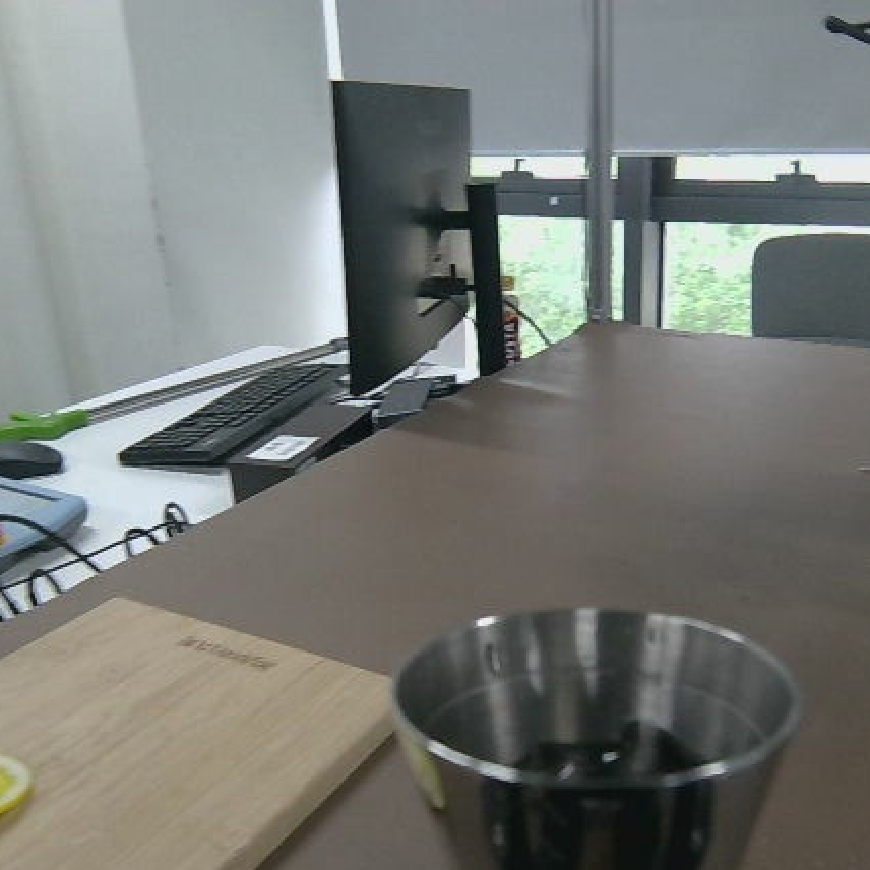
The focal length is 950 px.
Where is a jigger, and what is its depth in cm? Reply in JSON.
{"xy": [594, 751], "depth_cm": 12.9}
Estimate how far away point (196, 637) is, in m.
0.59
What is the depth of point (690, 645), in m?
0.13
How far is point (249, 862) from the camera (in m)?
0.42
